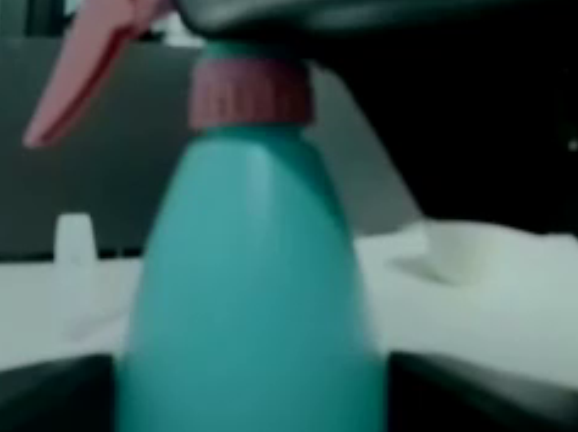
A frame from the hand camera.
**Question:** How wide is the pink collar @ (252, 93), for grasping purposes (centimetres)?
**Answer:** 1.6 centimetres.

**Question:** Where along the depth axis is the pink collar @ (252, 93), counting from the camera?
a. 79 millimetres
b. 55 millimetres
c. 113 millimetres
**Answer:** a

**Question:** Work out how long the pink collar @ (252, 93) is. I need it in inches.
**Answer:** 1.1 inches.

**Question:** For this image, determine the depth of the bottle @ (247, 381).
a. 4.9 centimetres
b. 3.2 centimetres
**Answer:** a

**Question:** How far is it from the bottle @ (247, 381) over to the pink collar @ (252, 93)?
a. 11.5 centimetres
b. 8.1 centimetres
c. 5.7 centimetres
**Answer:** c

